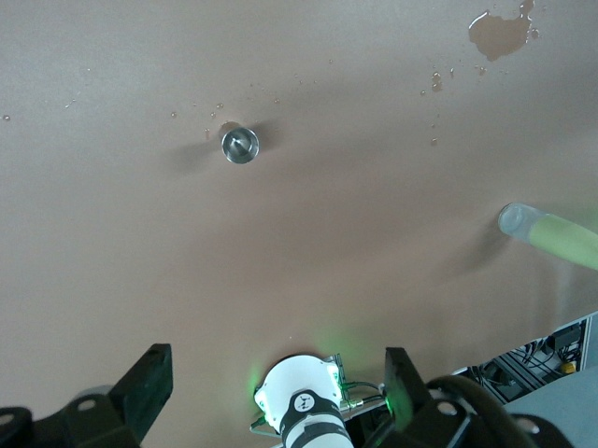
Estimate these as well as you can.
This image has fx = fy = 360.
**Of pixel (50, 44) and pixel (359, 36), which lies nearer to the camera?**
pixel (50, 44)

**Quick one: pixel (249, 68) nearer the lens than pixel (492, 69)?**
Yep.

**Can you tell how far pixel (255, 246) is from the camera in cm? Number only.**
65.1

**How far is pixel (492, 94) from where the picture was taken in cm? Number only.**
67.0

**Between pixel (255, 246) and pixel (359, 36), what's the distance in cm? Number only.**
38.7

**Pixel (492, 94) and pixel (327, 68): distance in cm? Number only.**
33.0

